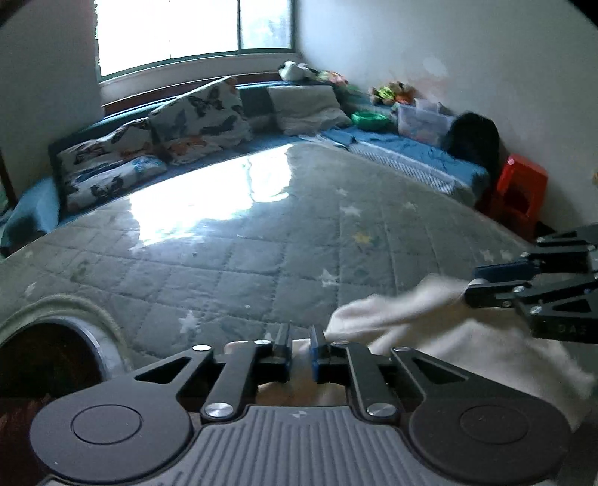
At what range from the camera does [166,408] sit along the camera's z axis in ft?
0.186

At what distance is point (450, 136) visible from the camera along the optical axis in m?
1.562

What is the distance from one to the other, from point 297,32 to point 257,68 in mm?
776

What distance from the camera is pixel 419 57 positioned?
64.67 inches

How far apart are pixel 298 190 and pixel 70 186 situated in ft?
4.843

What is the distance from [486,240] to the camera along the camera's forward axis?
310mm

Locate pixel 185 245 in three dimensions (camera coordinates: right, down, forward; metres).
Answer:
(-0.130, -0.020, 0.295)

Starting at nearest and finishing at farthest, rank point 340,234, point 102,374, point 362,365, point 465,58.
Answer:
point 362,365 < point 102,374 < point 340,234 < point 465,58

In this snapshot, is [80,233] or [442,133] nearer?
[80,233]

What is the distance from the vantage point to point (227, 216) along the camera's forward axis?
13.40 inches

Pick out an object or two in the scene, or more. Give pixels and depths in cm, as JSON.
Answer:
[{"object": "cream cloth", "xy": [441, 337], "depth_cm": 18.6}, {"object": "butterfly cushions", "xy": [202, 116], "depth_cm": 154.3}, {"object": "quilted counter", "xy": [262, 239], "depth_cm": 30.2}]

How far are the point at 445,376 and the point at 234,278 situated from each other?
212mm

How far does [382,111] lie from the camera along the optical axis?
6.498 feet

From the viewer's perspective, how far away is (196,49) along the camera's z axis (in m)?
1.984

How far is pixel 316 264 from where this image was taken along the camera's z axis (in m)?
0.271

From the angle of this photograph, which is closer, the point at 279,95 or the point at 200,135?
the point at 200,135

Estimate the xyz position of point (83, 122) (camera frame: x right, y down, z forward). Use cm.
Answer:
(-143.0, -92.2, 121.7)

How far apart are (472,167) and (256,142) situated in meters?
1.445
